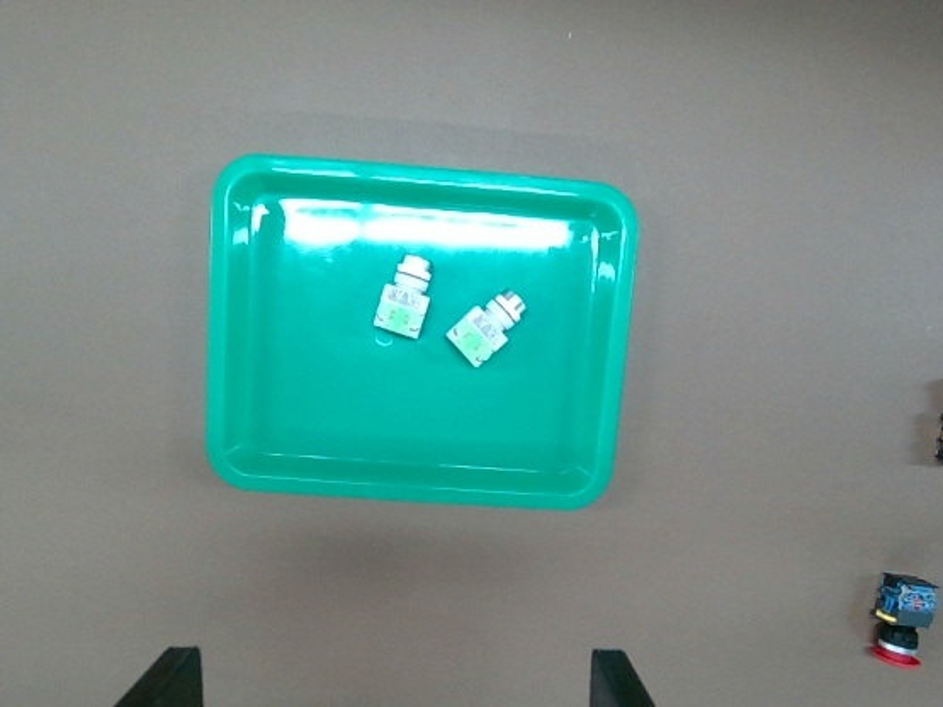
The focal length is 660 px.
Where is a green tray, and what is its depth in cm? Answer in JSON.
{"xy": [327, 403], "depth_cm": 55.7}
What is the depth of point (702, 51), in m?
0.53
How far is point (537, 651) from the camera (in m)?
0.60
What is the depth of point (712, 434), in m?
0.57
